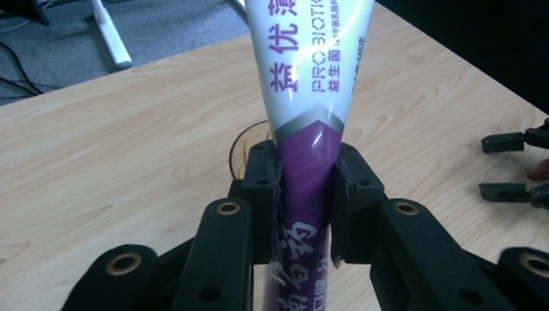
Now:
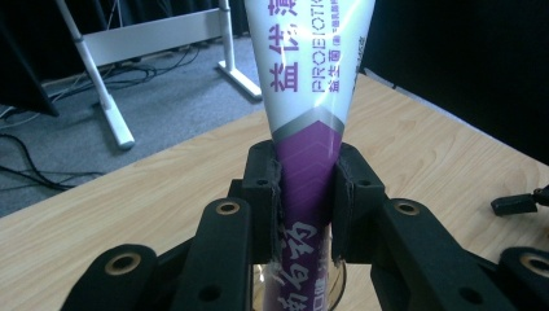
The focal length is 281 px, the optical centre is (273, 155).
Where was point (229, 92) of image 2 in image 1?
[234, 19]
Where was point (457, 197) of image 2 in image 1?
[451, 132]
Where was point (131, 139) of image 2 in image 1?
[128, 59]
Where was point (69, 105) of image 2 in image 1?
[60, 15]
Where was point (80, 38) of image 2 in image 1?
out of view
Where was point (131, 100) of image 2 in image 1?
[128, 17]
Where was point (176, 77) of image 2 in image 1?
out of view
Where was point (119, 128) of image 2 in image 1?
[116, 47]
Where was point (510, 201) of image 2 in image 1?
[501, 138]
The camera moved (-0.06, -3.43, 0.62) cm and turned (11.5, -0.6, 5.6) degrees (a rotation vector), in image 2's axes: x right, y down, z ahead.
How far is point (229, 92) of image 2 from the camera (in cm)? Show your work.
Same point in image 1: (234, 19)
Lens distortion: small
Corrected for the turn = (234, 19) rotated by (-11.5, 0.6, -5.6) degrees = (230, 87)
Parallax in y = 87 - 92 = -5 px, too small to triangulate
Depth ≈ 169.5 cm
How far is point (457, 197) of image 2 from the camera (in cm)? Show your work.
Same point in image 1: (451, 132)
Lens distortion: small
Corrected for the turn = (451, 132) rotated by (-11.5, 0.6, -5.6) degrees = (454, 171)
Parallax in y = 171 - 197 = -26 px
Pixels from centre = 171 - 155 = 16 px
Depth = (focal length × move down - pixels from centre × move ahead) / parallax = (281 × (-3.43) - 16 × 0.62) / (-26) = (-963.83 - 9.92) / (-26) = -973.75 / (-26) = 37.5 cm
